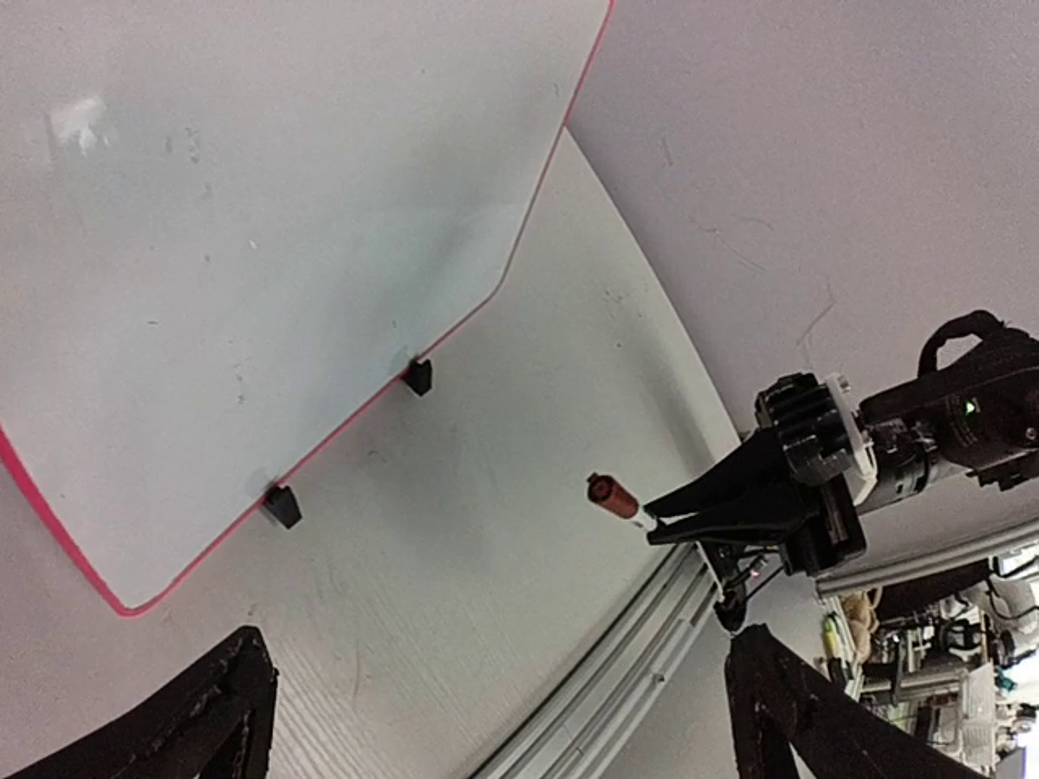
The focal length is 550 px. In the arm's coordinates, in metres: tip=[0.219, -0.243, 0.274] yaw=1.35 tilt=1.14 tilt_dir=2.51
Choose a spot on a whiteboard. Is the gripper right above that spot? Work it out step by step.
Whiteboard: pixel (262, 198)
Spot straight below the gripper: (210, 646)
Offset right in the picture: about -0.059 m (as if seen from straight overhead; perspective puts the point's pixel right of the landing spot)
Offset up in the picture: about 0.143 m
Picture right, in the arm's axes = (cos(yaw), sin(yaw)) = (cos(1.35), sin(1.35)) = (0.219, 0.976)
Picture up, in the arm's axes = (-sin(yaw), cos(yaw)) = (-0.976, 0.219)
Move = offset right * picture right + offset up * picture up = -0.059 * (0.219, 0.976) + 0.143 * (-0.976, 0.219) = (-0.152, -0.026) m
Target = tip + move = (0.219, -0.243) + (-0.152, -0.026) = (0.067, -0.269) m
Length of the move = sqrt((-0.152)^2 + (-0.026)^2) = 0.154 m
Lined up (within 0.02 m)? 0.154 >= 0.02, so no
